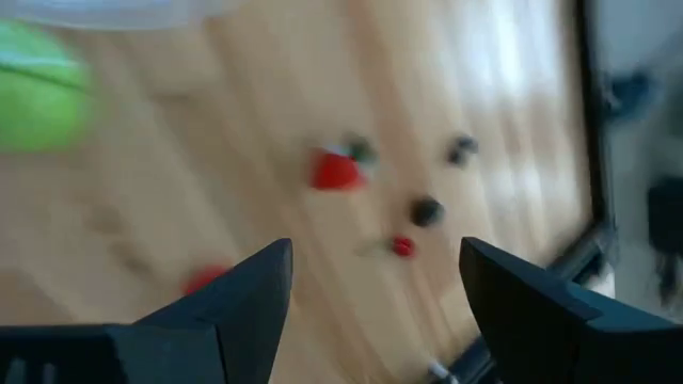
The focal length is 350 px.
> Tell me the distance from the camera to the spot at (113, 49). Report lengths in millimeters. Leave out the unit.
173
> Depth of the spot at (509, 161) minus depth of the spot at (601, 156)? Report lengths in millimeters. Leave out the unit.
-81
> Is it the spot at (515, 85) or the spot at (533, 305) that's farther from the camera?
spot at (515, 85)
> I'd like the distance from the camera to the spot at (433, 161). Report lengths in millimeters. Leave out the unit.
304
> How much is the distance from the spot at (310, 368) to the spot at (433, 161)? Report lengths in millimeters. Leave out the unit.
204
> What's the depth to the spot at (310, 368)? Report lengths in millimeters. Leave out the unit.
286
